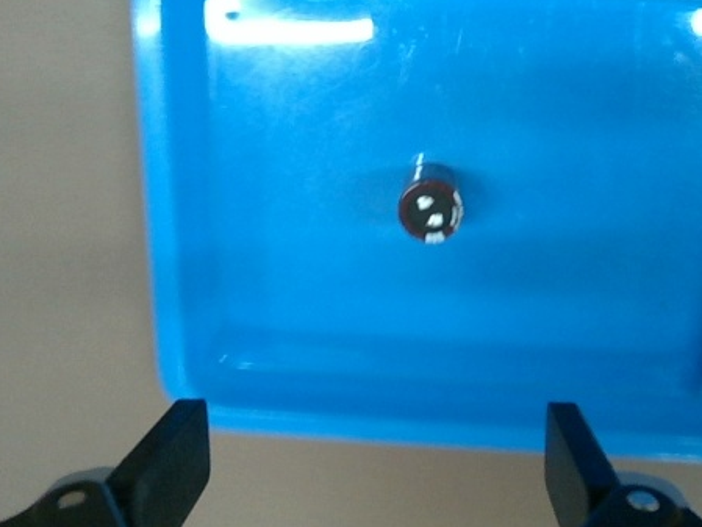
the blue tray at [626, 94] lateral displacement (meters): right by 0.12
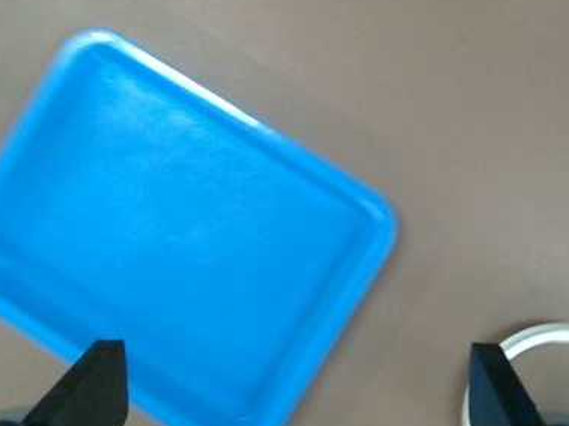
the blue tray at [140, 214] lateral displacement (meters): left by 0.17
